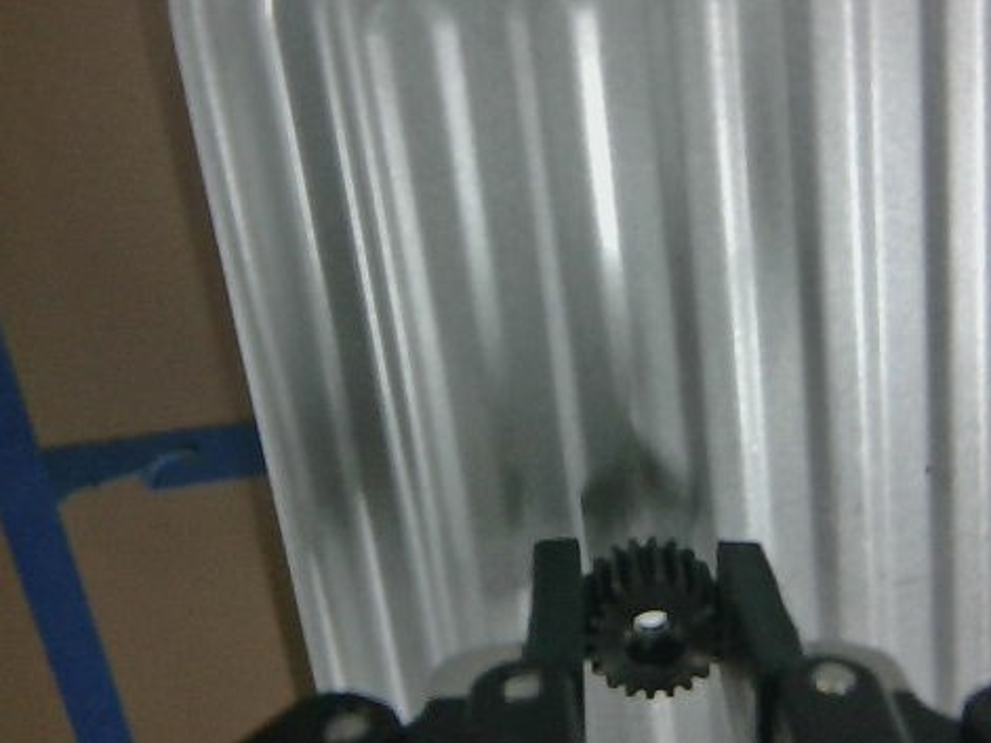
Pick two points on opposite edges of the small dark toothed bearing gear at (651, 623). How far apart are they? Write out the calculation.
Physical size ≈ 2.1 cm
Endpoints: (647, 544), (655, 693)
Apparent size = sqrt((655 - 647)^2 + (693 - 544)^2) = 149 px
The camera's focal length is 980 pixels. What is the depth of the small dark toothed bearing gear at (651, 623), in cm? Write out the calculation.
Distance from the camera = focal length * physical size / apparent size = 980 * 2.1 / 149 = 13.8 cm
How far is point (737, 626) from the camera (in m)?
0.127
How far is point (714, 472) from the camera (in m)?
0.165
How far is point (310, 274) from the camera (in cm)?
15.2
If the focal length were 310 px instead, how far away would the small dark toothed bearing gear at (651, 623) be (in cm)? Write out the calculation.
Distance from the camera = focal length * physical size / apparent size = 310 * 2.1 / 149 = 4.4 cm
